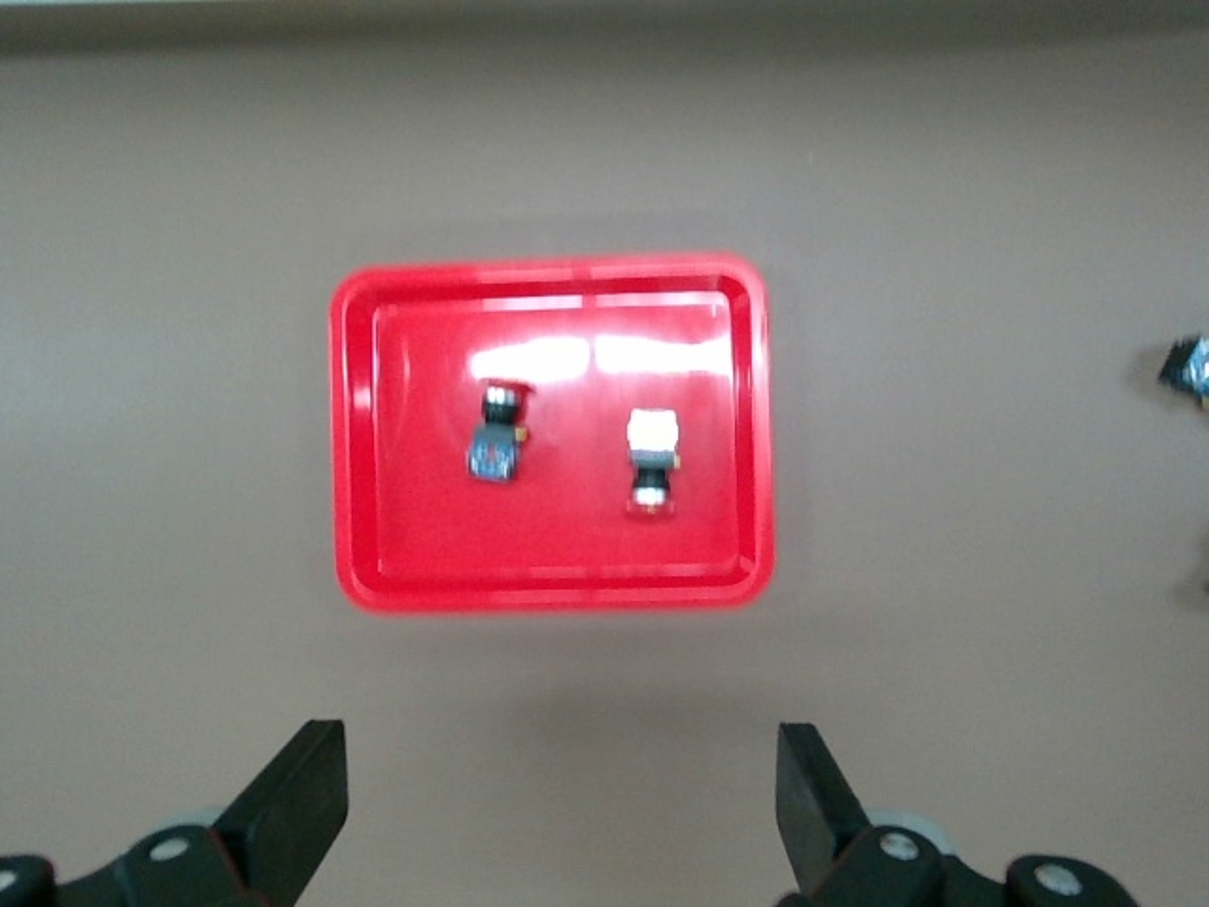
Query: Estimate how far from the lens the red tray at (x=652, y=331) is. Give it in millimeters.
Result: Approximately 572mm
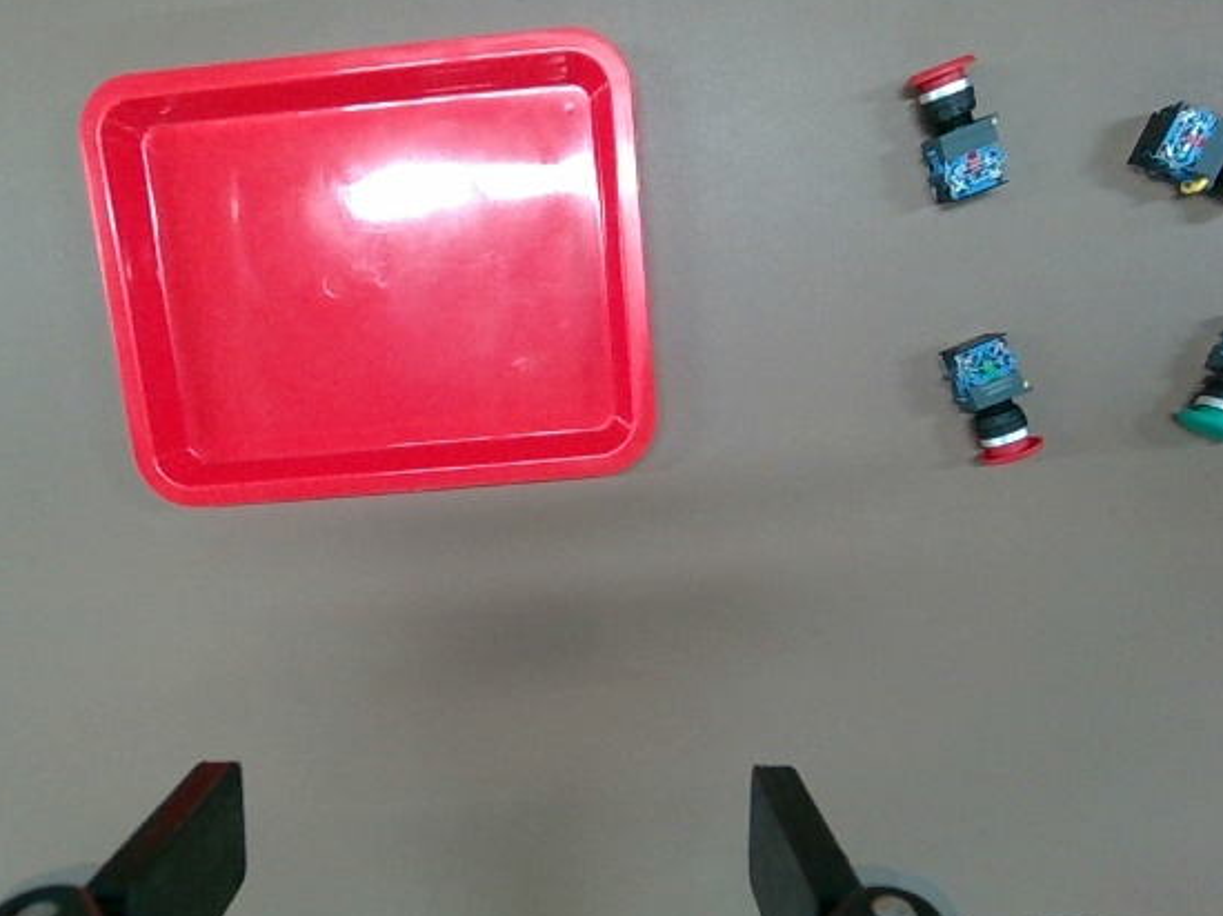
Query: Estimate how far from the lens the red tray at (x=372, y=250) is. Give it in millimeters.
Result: Approximately 544mm
